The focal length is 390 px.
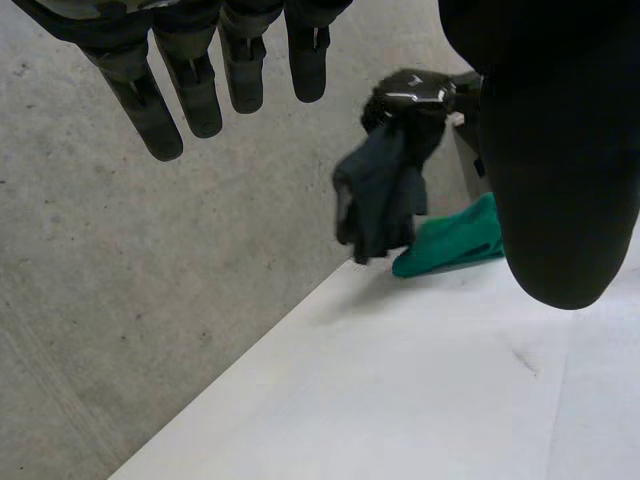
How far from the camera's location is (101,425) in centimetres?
55.4

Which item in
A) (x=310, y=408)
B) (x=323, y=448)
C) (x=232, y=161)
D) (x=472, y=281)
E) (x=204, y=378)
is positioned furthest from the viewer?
(x=232, y=161)

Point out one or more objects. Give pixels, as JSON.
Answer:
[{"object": "hanging dark cloth", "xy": [380, 195]}]

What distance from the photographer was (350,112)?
1145 mm

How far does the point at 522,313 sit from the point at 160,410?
54.4cm

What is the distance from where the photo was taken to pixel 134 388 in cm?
59.4

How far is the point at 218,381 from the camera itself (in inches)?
26.53

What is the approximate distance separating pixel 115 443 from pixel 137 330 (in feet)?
0.529

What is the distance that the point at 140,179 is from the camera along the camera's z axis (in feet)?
2.181

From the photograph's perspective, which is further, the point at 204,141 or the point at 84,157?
the point at 204,141

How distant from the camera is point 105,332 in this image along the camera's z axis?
0.581 metres

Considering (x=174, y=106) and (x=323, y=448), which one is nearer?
(x=323, y=448)

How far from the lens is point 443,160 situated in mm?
1523

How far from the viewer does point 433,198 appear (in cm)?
141.5

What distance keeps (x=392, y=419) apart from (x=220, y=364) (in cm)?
40.8

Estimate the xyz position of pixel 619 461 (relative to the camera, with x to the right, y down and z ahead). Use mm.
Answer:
(193, 141, 252)

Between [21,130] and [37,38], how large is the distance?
0.508ft

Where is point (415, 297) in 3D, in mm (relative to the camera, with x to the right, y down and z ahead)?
(147, 84, 610)
